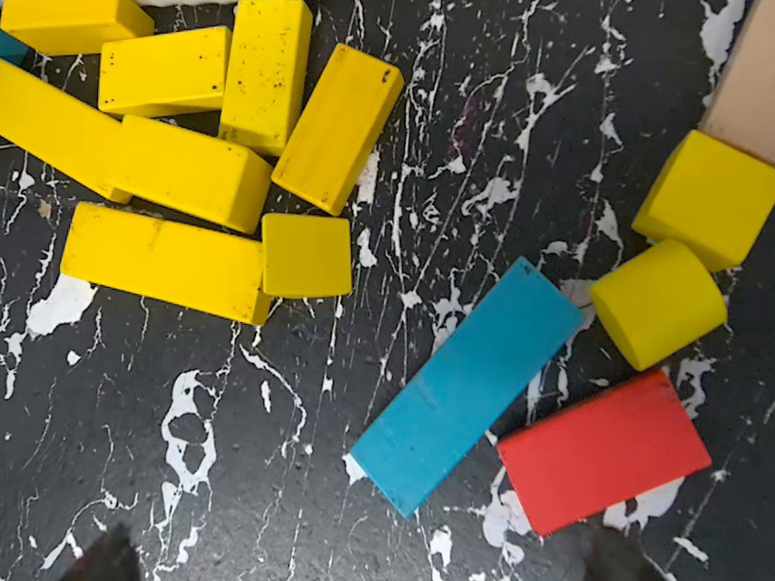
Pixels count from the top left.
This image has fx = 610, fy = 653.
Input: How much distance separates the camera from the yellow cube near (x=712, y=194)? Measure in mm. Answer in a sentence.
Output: In this image, the depth of the yellow cube near (x=712, y=194) is roughly 190 mm.
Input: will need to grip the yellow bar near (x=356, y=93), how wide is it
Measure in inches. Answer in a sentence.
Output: A grasp on the yellow bar near (x=356, y=93) requires a jaw opening of about 1.2 in.
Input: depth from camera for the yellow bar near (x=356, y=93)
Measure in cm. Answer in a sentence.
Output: The distance from the camera to the yellow bar near (x=356, y=93) is 24.1 cm.
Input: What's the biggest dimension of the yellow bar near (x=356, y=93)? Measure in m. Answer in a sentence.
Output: The longest visible dimension of the yellow bar near (x=356, y=93) is 0.058 m.
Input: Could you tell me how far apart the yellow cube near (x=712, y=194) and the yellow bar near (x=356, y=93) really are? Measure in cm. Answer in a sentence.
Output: The yellow cube near (x=712, y=194) and the yellow bar near (x=356, y=93) are 12.9 cm apart.
